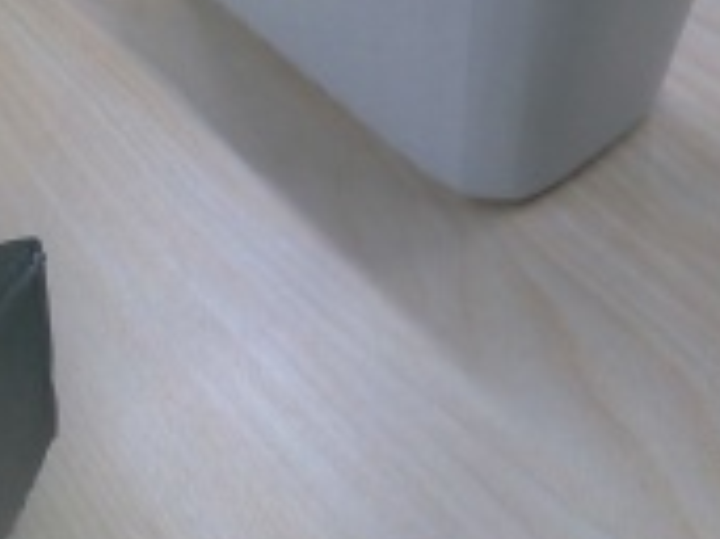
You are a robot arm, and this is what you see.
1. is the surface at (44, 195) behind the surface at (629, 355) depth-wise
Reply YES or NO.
YES
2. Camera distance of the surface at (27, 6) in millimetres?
265
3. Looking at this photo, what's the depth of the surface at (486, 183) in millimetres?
207
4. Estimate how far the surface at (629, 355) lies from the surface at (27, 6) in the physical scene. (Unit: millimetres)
196
